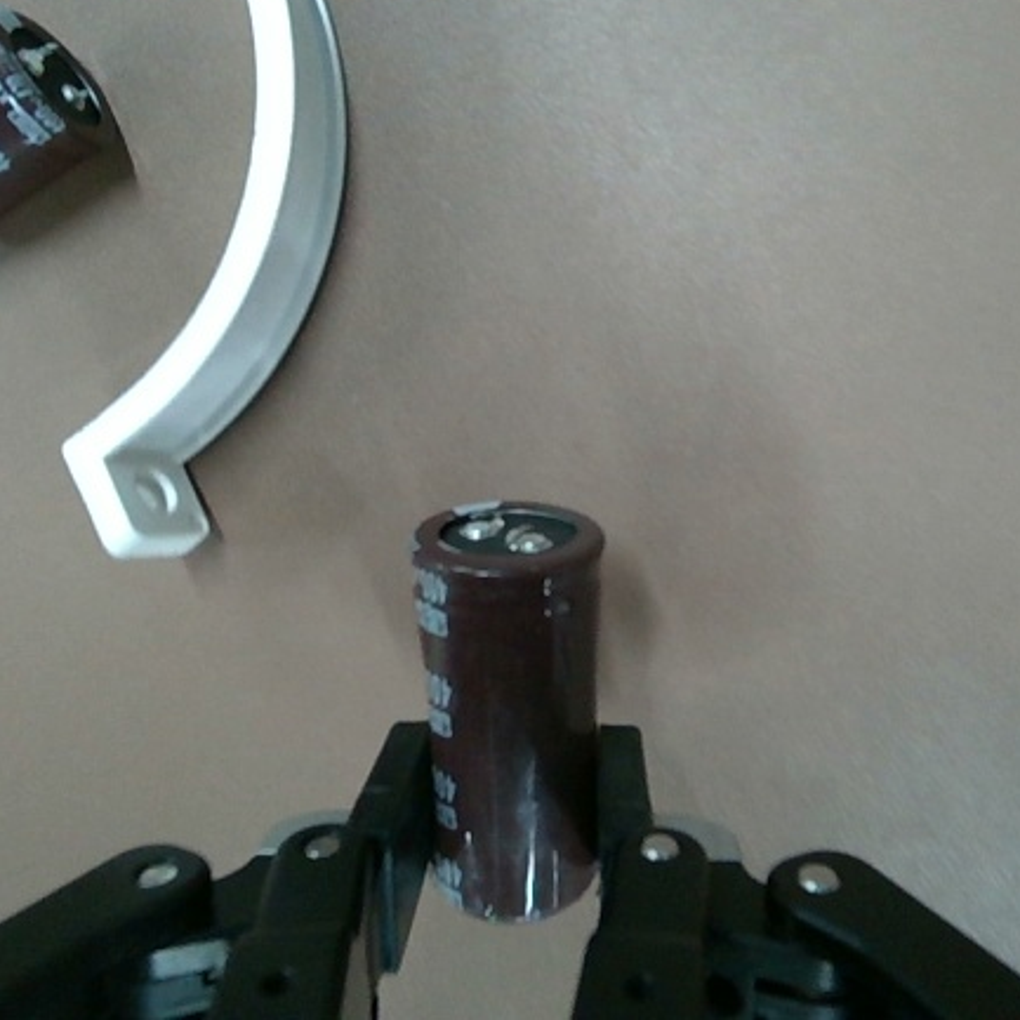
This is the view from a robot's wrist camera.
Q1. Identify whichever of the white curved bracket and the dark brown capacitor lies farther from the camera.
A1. white curved bracket

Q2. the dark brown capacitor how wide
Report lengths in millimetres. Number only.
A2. 26

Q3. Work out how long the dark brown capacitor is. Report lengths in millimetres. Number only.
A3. 66

